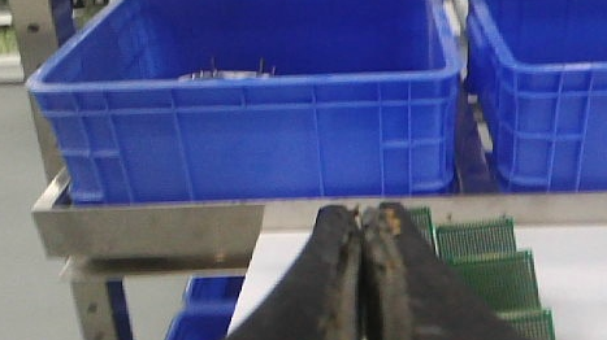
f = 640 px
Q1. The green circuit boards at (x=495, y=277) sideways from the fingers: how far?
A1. right by 9.9 centimetres

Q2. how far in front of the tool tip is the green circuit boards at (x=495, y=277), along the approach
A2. roughly 27.7 centimetres

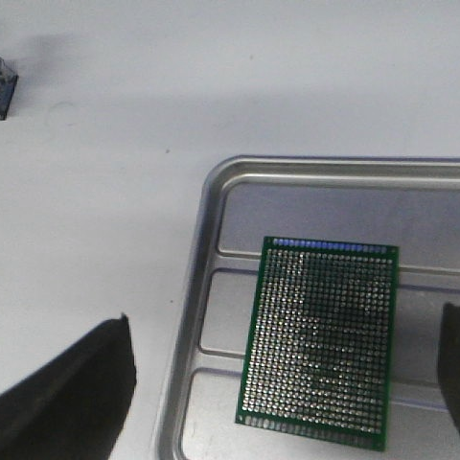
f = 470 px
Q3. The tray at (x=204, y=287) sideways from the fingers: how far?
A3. left by 3.5 centimetres

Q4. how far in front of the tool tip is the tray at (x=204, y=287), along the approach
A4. roughly 9.0 centimetres

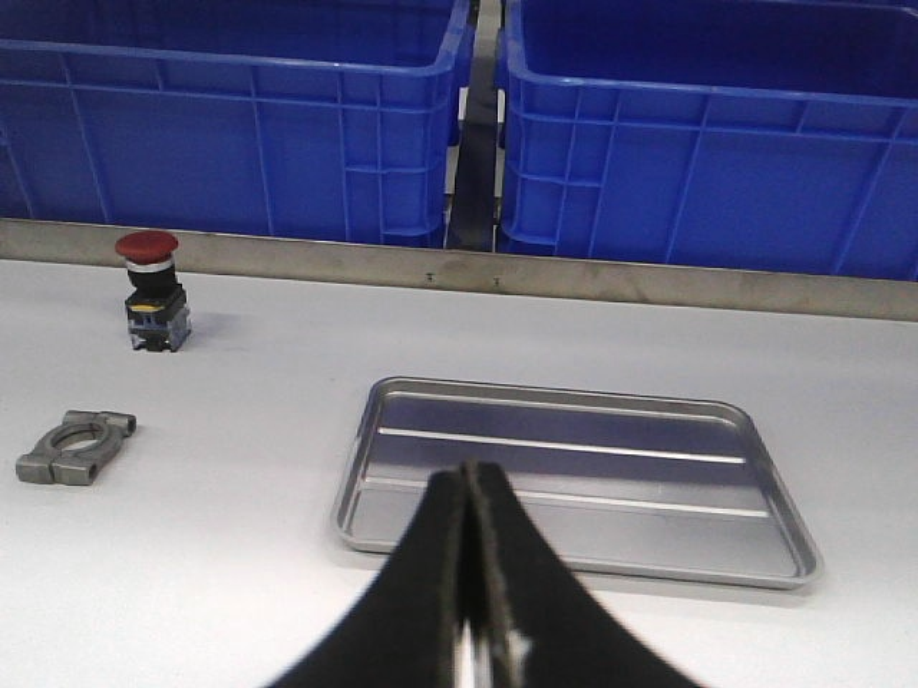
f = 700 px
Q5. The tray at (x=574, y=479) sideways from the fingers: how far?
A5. right by 6.2 centimetres

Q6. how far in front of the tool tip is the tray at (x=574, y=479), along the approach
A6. roughly 23.0 centimetres

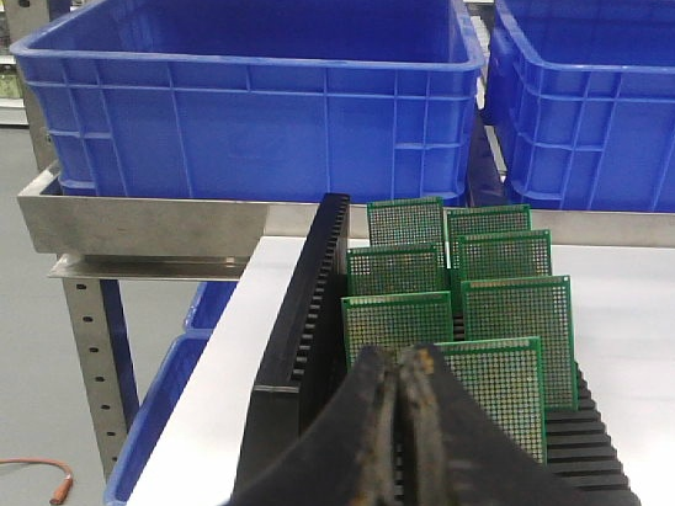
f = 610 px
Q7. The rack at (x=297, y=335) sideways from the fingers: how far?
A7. left by 4.4 centimetres

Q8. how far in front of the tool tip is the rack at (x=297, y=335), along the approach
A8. roughly 16.0 centimetres

